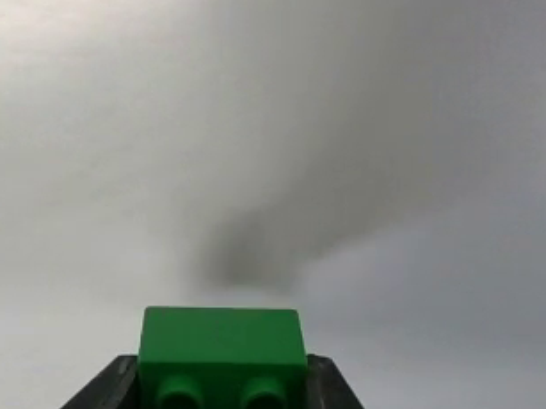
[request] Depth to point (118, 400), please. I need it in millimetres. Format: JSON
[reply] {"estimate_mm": 111}
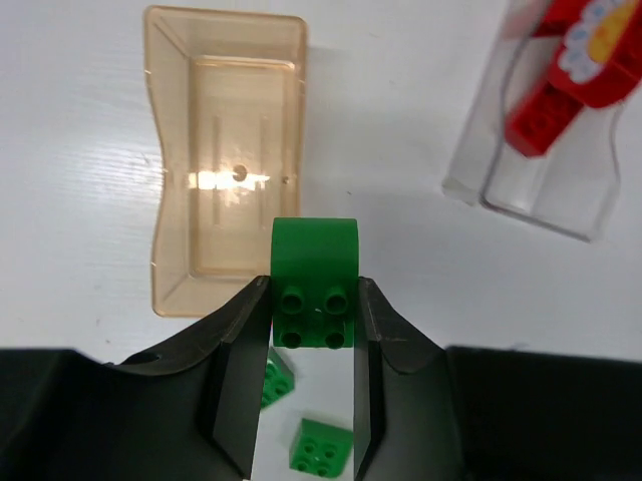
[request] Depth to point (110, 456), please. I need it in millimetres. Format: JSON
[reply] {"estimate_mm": 44}
